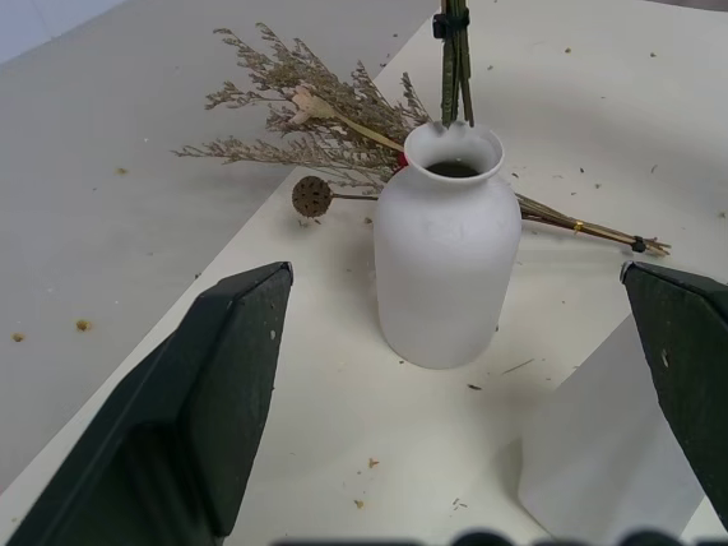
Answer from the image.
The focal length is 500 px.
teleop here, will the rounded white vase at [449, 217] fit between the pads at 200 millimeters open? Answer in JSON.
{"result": true}

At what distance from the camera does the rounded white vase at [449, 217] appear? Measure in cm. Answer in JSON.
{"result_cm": 21.9}

